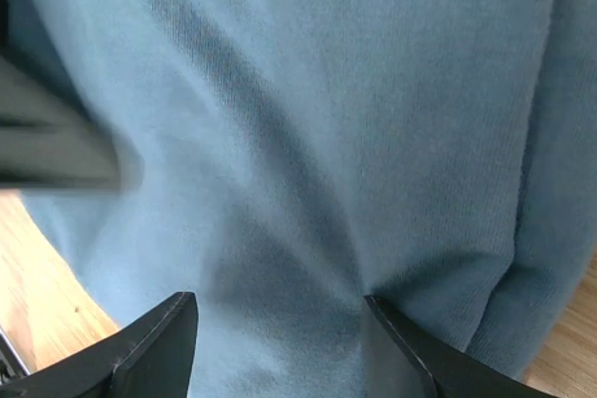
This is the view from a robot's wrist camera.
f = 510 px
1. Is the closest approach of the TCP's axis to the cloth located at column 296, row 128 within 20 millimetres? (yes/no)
no
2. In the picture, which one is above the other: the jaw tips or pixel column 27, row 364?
the jaw tips
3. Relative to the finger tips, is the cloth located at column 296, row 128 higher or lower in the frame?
higher
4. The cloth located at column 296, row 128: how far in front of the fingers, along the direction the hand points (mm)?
37
